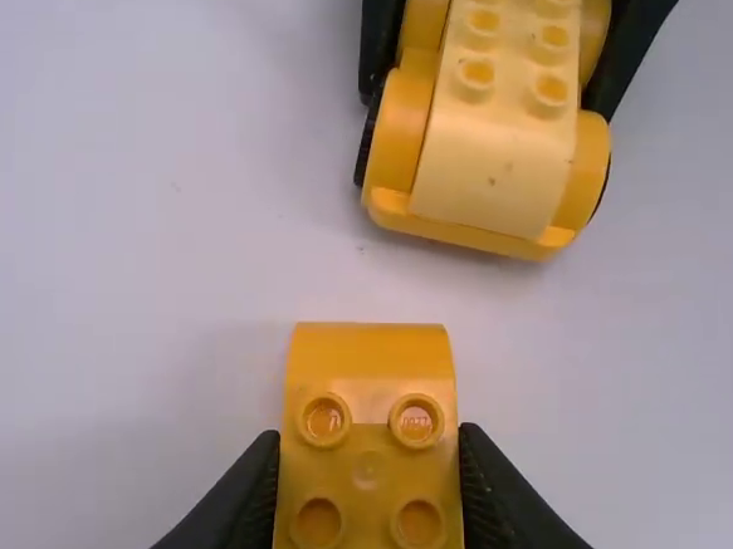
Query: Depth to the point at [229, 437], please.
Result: 4.4 in
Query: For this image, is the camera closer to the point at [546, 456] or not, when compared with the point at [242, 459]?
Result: nope
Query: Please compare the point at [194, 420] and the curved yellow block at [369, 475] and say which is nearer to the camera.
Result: the curved yellow block at [369, 475]
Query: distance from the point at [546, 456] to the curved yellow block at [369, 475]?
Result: 2.2 in
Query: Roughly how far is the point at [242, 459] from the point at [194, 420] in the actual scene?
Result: 1.6 in
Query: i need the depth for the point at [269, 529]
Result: 3.1 in
